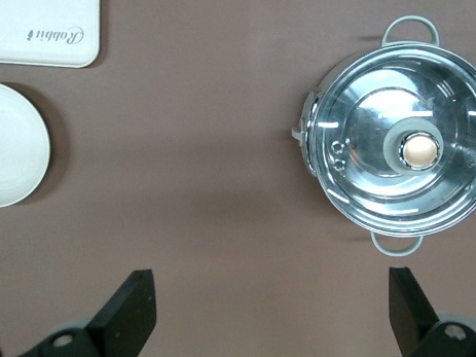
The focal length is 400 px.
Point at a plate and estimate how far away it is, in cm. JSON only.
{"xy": [6, 131], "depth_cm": 62.0}
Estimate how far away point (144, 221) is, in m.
0.643
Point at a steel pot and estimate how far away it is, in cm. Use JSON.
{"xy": [400, 133], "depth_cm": 45.3}
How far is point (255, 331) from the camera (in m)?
0.664
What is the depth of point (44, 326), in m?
0.667
